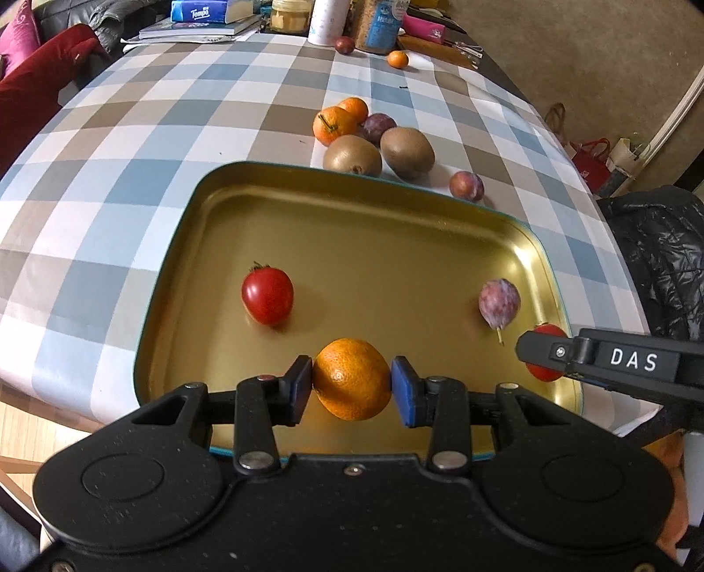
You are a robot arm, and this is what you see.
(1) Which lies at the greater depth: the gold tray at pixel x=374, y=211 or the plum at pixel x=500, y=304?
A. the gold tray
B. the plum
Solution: A.
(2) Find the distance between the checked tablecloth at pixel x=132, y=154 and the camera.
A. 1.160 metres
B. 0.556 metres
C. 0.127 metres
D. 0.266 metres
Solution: D.
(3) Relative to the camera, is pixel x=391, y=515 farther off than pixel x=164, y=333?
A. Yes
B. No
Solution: B.
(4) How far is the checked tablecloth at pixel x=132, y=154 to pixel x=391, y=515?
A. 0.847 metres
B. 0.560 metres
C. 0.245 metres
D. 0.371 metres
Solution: D.
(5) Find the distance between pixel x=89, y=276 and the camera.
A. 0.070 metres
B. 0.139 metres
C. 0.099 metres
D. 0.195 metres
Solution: D.
